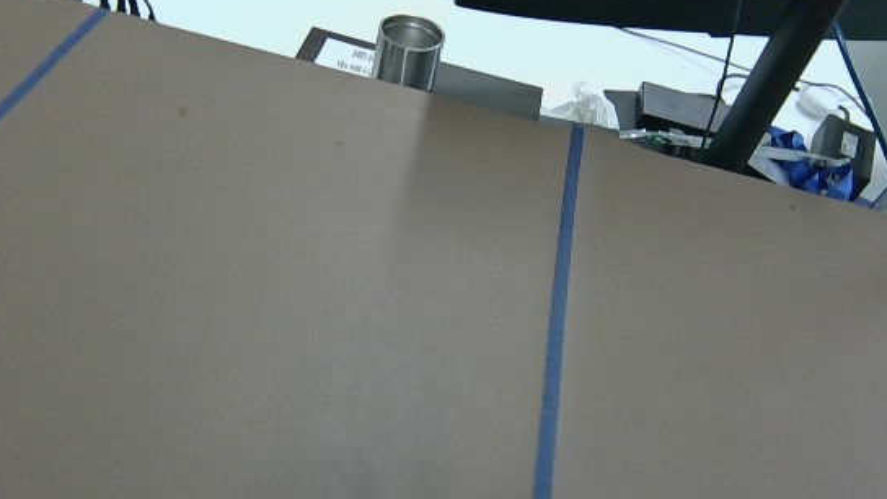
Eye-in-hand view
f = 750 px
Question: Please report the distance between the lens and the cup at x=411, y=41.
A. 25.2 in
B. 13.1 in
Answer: A.

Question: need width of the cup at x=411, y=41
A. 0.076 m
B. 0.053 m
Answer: B.

